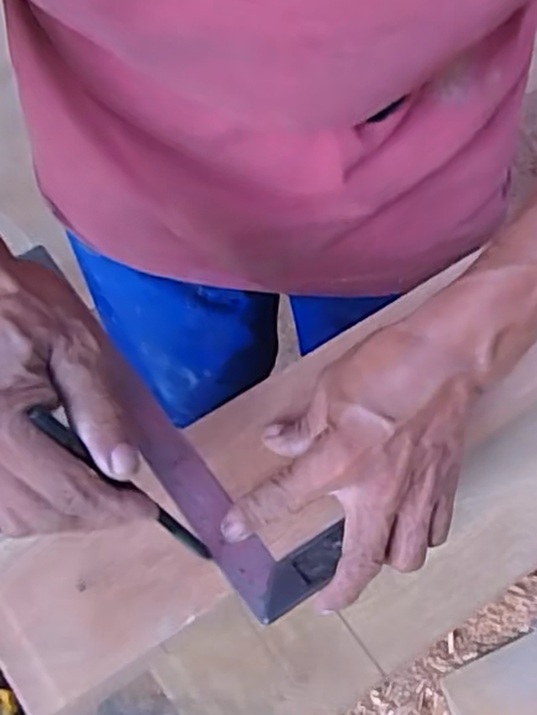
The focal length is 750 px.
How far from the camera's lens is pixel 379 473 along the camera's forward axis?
387mm

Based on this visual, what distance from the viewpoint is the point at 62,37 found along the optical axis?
1.518 ft

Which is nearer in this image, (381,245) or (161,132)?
(161,132)

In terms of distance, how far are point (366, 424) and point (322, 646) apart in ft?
0.539

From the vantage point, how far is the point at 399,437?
38.4 centimetres

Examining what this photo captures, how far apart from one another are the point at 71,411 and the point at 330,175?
22.0 cm

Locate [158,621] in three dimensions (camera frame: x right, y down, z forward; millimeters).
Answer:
(-61, 147, 403)

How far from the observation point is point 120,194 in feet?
1.850

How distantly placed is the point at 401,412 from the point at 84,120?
28.9cm

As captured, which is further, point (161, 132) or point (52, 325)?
point (161, 132)

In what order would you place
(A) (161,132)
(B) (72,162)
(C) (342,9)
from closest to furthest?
(C) (342,9), (A) (161,132), (B) (72,162)

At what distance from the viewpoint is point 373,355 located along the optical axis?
397mm

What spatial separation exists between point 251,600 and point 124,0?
0.283m

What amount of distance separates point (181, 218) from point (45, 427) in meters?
0.262

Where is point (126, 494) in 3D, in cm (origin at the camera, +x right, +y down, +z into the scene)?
(-6.8, 6.7, 35.9)

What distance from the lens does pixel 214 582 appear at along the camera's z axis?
411 millimetres

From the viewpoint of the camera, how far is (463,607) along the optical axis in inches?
18.50

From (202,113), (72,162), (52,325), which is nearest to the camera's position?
(52,325)

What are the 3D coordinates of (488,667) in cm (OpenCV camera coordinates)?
(18.3, 25.7, 58.1)

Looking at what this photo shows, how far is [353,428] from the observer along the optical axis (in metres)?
0.387

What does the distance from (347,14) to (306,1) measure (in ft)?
0.055

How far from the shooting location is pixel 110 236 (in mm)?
609

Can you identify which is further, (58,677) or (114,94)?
(114,94)
